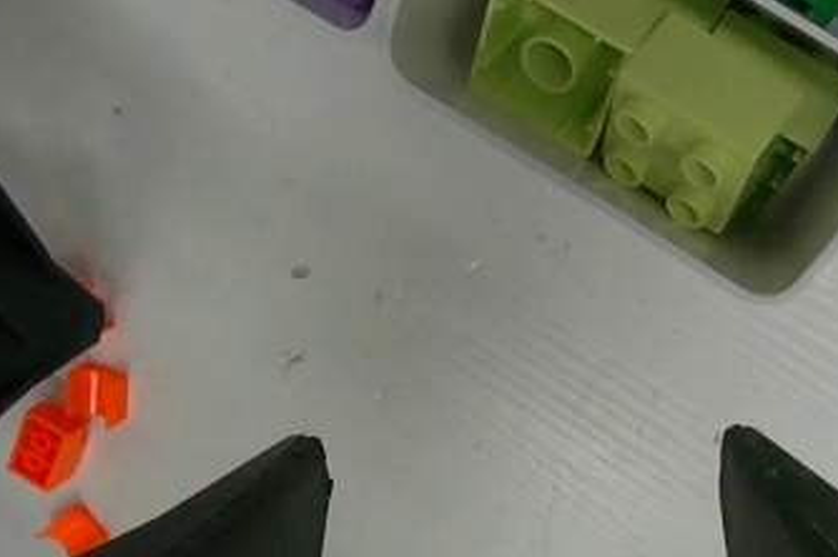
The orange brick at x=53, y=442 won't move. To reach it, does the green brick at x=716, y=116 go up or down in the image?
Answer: Down
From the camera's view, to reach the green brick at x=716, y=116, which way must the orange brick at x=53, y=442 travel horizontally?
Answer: Right
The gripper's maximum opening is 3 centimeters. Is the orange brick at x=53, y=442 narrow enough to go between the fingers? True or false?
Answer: True
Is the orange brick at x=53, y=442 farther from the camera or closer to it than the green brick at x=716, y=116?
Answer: Farther
